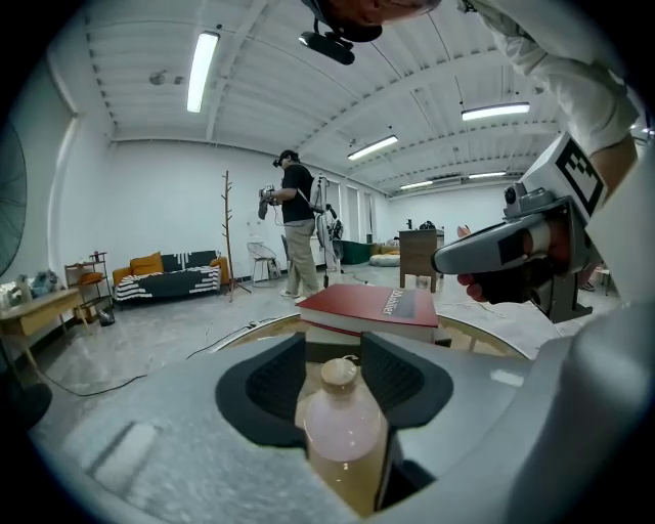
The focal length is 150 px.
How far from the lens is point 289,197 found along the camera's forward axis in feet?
4.523

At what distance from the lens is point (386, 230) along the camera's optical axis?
5.798 metres

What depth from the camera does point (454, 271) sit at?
0.117 m

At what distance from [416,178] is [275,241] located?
4948 millimetres

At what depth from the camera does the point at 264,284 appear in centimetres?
253.5

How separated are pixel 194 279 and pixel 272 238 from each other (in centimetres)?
160.8

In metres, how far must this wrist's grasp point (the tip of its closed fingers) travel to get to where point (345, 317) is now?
0.138

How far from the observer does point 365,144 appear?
296.0 cm

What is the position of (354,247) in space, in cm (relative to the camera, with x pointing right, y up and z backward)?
(66.1, 35.1, -402.2)

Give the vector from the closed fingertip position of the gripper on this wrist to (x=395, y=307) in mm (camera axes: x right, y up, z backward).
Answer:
(106, -28, -140)

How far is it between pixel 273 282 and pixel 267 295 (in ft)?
2.200

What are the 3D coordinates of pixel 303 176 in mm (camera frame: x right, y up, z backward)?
(-257, 830, -1405)

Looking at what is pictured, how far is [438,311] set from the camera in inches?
46.75

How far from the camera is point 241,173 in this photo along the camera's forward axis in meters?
2.536

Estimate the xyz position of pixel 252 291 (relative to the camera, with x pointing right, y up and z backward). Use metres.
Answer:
(-1.140, -0.455, -2.121)

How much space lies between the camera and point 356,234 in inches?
202.85

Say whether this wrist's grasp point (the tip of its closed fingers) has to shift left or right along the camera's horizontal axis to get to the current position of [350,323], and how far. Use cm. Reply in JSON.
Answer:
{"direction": "right", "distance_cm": 2.6}

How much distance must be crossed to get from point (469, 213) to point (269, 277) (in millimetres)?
6623

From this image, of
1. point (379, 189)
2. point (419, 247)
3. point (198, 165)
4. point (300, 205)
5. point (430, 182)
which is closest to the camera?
point (300, 205)

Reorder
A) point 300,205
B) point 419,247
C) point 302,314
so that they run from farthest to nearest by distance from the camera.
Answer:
point 419,247 → point 300,205 → point 302,314

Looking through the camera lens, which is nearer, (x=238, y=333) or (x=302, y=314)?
(x=302, y=314)

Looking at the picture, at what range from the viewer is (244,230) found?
2701mm

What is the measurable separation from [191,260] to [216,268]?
2.132 feet

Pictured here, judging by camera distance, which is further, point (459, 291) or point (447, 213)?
point (447, 213)

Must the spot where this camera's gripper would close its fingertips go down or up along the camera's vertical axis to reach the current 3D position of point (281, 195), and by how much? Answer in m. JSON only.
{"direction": "up", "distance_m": 0.669}

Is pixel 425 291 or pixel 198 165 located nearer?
pixel 425 291

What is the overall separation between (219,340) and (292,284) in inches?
39.70
